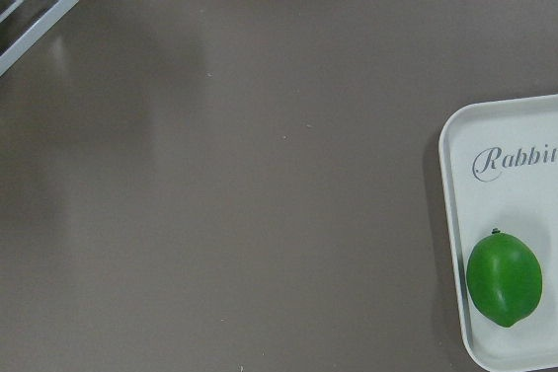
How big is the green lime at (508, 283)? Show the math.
True size: about 6.2 cm
Edge pixels: (473, 248), (534, 309)
Apparent size = sqrt((534 - 473)^2 + (309 - 248)^2) = 86 px
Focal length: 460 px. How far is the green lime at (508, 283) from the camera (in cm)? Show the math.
Depth = focal length * true size / apparent size = 460 * 6.2 / 86 = 33.2 cm
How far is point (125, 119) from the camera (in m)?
0.370
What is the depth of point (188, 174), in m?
0.372
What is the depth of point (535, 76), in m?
0.385
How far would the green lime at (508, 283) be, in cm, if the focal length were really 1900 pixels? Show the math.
Depth = focal length * true size / apparent size = 1900 * 6.2 / 86 = 137.0 cm
